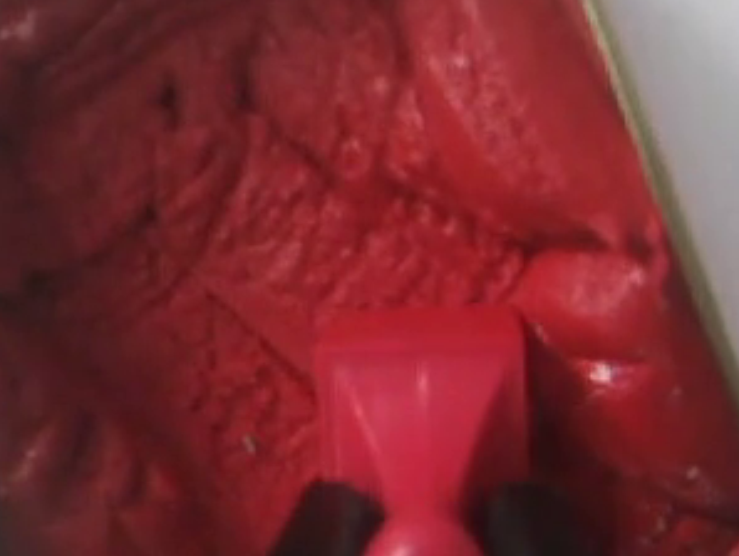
In this image, the depth of the tiny red plastic stamp at [422, 415] is roughly 11 centimetres.
The camera sees the spot at [497, 107] at a depth of 12 centimetres.
The depth at the spot at [673, 520] is 12 centimetres.
The straight-line distance between the spot at [673, 520] and the tiny red plastic stamp at [422, 415] is 3 centimetres.
Comparing the spot at [269, 388] with the spot at [415, 537], the object at greater depth is the spot at [269, 388].
In camera coordinates, the spot at [147, 103] has a depth of 12 centimetres.
Taking depth into account, the spot at [415, 537] and the spot at [497, 107] are 4 centimetres apart.
